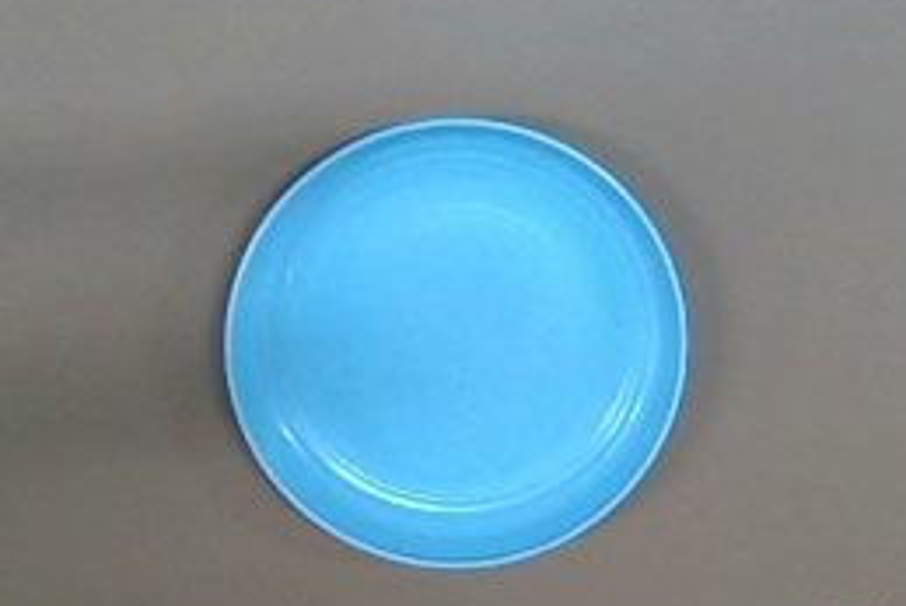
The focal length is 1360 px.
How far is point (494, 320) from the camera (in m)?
0.598
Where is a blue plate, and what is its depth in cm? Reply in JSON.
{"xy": [453, 327], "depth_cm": 59.8}
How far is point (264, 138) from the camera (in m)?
0.588
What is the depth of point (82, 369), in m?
0.599
